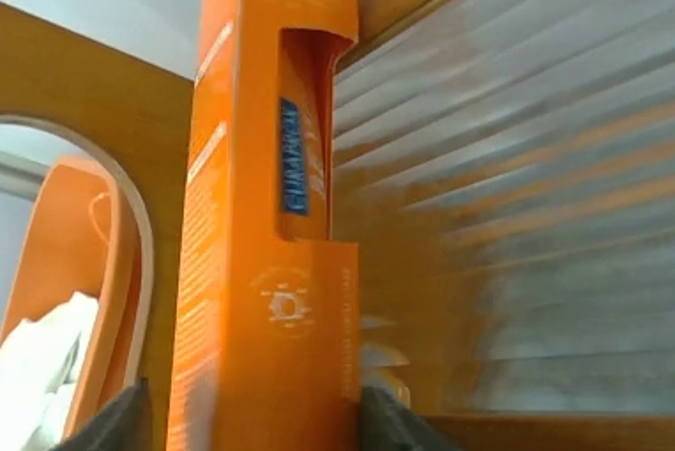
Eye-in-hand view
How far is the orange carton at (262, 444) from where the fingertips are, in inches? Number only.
0.5

